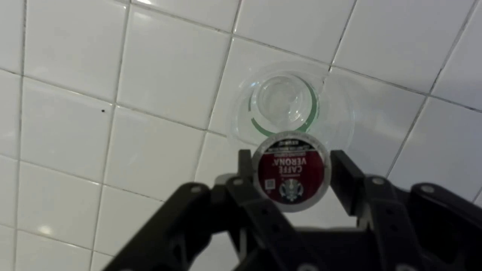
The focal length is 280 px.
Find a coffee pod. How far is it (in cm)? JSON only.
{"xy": [290, 171], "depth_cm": 17.2}
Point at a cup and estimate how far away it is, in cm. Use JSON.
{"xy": [284, 99], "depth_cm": 31.4}
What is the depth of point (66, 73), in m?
0.322
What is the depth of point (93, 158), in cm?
35.5
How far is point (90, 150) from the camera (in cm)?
35.2
